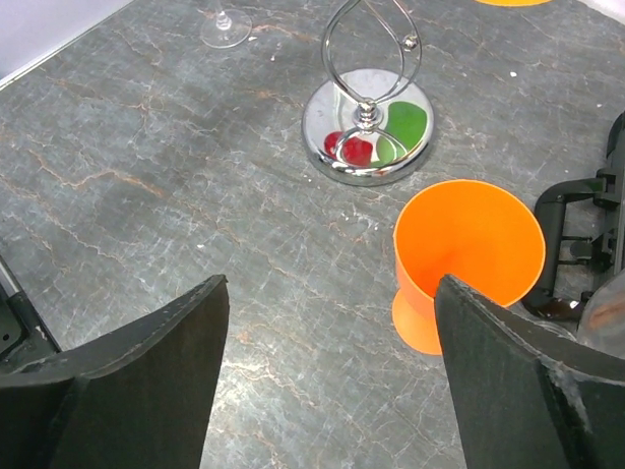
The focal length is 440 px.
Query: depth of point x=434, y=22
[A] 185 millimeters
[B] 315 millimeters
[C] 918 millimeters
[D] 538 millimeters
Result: [D] 538 millimeters
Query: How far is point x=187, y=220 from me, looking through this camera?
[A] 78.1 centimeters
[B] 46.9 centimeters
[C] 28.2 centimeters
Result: [B] 46.9 centimeters
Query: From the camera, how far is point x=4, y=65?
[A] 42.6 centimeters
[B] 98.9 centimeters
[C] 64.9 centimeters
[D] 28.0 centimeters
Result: [C] 64.9 centimeters
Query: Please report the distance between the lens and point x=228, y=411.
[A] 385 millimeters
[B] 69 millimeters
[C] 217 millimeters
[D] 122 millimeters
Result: [A] 385 millimeters
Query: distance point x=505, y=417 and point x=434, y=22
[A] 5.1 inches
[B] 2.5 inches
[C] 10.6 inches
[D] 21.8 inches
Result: [D] 21.8 inches
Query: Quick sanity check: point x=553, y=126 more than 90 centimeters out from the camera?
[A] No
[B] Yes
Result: [A] No
